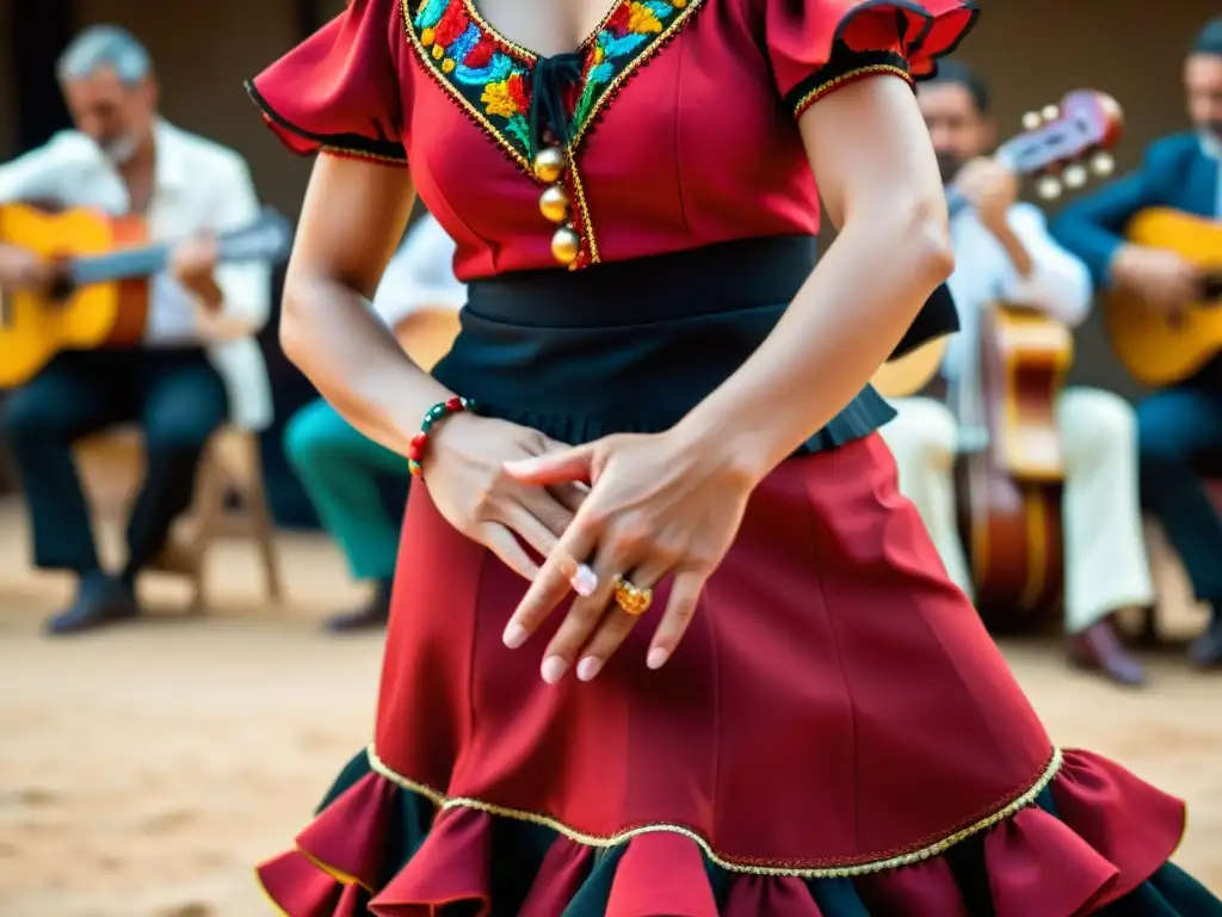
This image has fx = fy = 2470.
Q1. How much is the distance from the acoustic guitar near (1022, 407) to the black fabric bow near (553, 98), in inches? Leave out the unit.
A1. 98.9

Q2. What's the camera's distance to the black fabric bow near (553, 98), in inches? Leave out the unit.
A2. 80.6

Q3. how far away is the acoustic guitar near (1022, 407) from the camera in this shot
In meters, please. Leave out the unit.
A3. 4.426

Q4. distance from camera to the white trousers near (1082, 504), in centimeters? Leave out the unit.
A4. 435.7

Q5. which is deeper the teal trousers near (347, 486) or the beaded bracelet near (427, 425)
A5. teal trousers

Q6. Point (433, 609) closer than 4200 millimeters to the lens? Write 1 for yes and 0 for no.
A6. 1

